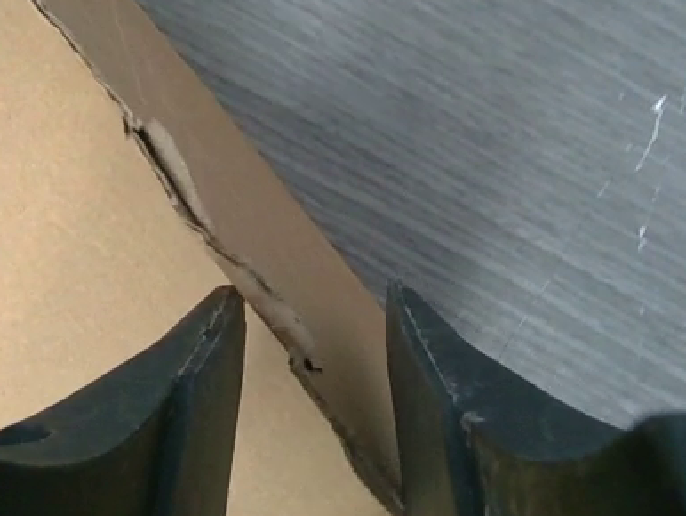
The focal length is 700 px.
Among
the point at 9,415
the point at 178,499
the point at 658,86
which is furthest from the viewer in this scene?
the point at 9,415

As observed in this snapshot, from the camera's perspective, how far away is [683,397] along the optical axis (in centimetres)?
18.1

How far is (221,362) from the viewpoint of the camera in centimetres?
11.7

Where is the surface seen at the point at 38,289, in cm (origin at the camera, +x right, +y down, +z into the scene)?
(-8.2, 0.8, 18.5)

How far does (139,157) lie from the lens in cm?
17.7

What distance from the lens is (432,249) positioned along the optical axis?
17.8 centimetres

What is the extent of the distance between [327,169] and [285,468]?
8.1 cm

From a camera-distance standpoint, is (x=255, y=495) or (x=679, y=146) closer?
(x=679, y=146)

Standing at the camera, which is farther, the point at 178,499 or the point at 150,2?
the point at 150,2

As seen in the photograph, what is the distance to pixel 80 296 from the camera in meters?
0.185

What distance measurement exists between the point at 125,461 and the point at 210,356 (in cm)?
4.1

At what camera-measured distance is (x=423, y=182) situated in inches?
6.88

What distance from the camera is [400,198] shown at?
6.92 inches

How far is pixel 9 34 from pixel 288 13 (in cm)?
7.2

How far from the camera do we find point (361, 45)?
0.170 meters

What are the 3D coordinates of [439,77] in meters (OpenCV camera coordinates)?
(0.024, -0.044, 0.170)

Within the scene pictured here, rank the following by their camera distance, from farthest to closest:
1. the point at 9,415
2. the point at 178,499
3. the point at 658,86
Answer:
the point at 9,415, the point at 658,86, the point at 178,499

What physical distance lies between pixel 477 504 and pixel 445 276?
11.7cm

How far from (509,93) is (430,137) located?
0.071 feet

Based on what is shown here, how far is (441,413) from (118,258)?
124 mm

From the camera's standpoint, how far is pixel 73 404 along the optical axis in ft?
0.281

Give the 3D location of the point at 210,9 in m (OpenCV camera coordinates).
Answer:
(-0.033, -0.062, 0.170)

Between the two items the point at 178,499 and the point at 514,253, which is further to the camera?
the point at 514,253
